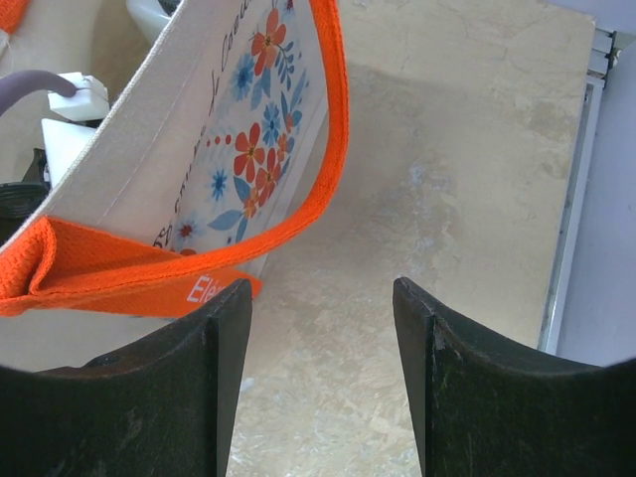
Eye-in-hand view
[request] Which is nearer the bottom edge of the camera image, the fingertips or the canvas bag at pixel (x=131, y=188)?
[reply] the fingertips
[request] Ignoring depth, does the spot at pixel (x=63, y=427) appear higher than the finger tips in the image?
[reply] no
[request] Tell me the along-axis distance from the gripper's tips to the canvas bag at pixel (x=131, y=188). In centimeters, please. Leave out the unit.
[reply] 2.4
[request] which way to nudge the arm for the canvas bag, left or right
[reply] left
